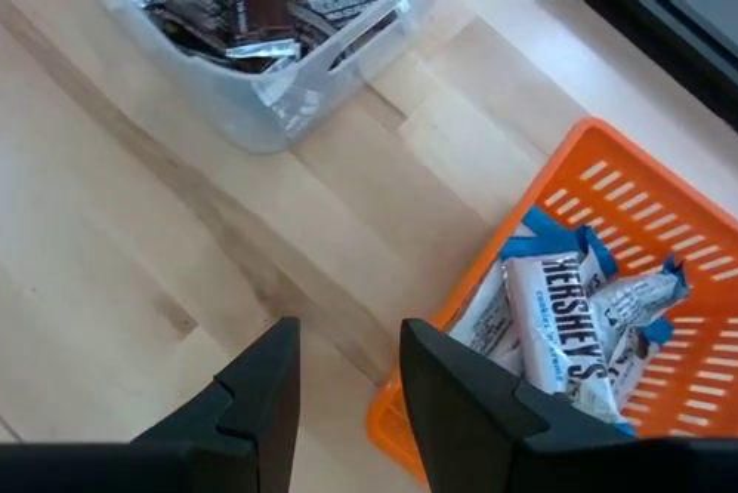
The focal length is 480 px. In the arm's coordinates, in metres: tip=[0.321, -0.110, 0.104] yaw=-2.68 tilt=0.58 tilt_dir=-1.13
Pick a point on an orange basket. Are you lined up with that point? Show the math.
Orange basket: at (645, 298)
Going straight down, the gripper lands at: (335, 359)
Offset right in the image ~ 0.127 m
Offset up in the image ~ 0.025 m
Image right, in the arm's axes = (cos(yaw), sin(yaw)) = (cos(-2.68), sin(-2.68)) = (-0.895, -0.445)
Image up, in the arm's axes = (-sin(yaw), cos(yaw)) = (0.445, -0.895)
Move = offset right * image right + offset up * image up = 0.127 * (-0.895, -0.445) + 0.025 * (0.445, -0.895) = (-0.103, -0.079) m
Target = tip + move = (0.321, -0.110) + (-0.103, -0.079) = (0.218, -0.189) m
Length of the move = sqrt((-0.103)**2 + (-0.079)**2) = 0.130 m
Lined up (within 0.02 m)? 0.130 >= 0.02, so no
